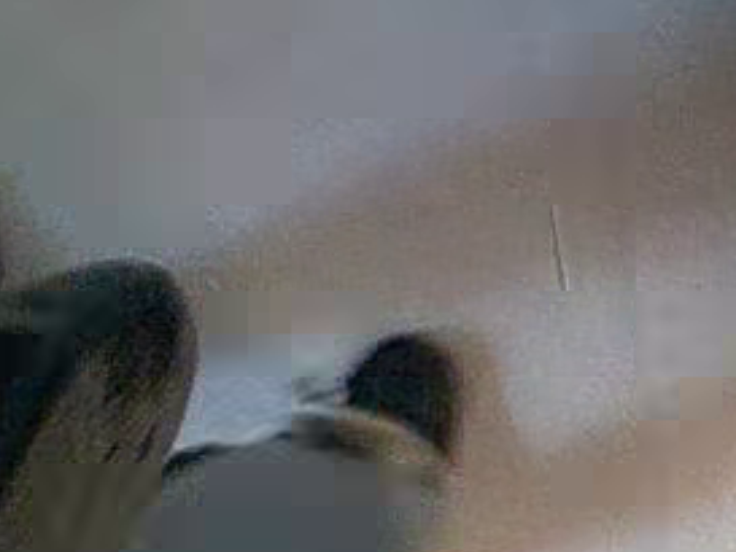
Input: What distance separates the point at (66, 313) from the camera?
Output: around 3.2 inches
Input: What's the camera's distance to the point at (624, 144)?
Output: around 24.0 inches
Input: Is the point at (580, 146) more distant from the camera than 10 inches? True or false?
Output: true
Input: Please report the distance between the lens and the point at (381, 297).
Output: around 25.0 inches
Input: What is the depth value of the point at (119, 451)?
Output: around 3.5 inches
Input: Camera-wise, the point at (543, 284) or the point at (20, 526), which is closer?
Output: the point at (20, 526)
